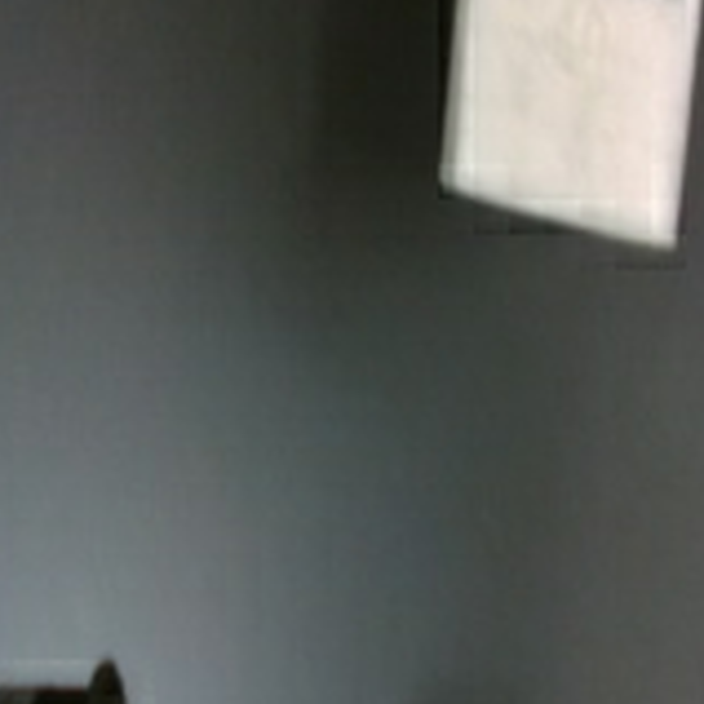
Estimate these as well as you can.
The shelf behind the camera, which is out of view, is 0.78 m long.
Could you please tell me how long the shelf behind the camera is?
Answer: The shelf behind the camera is 0.78 m long.
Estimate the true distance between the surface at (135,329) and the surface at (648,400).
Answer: 9.7 cm.
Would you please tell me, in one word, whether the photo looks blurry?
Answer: Yes
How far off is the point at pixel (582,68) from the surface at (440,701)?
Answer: 7.3 cm.
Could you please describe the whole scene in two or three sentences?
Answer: The view is blurry and mostly filled by a plain, dark grey surface that gets lighter toward the lower left. A pale, flat-looking object with straight edges extends in from the top right, and a small dark shape pokes in at the bottom left corner.
